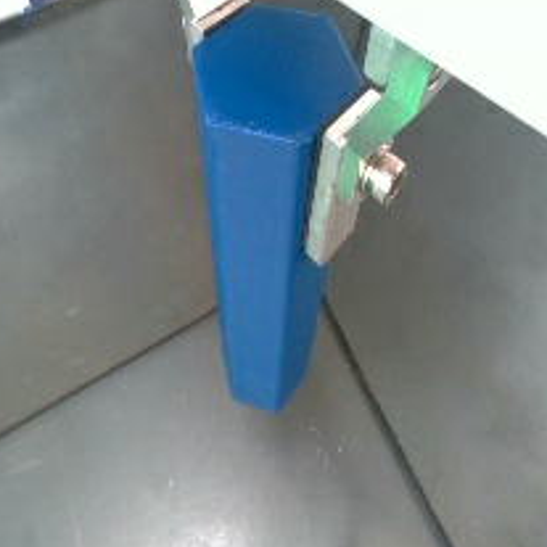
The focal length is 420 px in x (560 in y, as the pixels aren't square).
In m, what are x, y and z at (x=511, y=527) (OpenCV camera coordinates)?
(0.160, 0.128, 0.290)

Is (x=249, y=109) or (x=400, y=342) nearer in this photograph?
(x=249, y=109)

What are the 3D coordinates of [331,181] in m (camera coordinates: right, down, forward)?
(0.016, -0.019, 0.115)

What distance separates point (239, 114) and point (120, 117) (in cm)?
23.8

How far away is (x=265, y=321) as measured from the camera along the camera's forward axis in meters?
0.168

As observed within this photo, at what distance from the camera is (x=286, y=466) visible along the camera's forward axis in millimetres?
338

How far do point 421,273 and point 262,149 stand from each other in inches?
9.84

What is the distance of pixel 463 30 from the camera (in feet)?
0.227

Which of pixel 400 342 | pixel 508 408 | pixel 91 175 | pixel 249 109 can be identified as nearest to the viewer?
pixel 249 109

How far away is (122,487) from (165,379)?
7.3cm

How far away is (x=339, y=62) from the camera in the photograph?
0.125m

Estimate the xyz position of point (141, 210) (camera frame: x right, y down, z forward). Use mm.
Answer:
(-110, -39, 336)

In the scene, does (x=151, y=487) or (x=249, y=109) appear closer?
(x=249, y=109)

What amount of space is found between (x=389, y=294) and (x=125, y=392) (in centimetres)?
23.4

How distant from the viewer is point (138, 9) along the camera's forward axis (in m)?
0.305

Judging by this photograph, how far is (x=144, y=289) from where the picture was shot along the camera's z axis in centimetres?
35.0

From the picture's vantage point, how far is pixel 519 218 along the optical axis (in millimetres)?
295

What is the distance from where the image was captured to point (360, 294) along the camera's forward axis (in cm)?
36.1

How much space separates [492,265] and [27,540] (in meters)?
0.382

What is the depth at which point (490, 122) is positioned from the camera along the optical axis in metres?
0.308

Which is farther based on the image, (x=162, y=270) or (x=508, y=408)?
(x=162, y=270)

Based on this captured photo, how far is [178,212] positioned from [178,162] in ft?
0.104

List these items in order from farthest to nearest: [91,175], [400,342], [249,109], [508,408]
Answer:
1. [400,342]
2. [91,175]
3. [508,408]
4. [249,109]
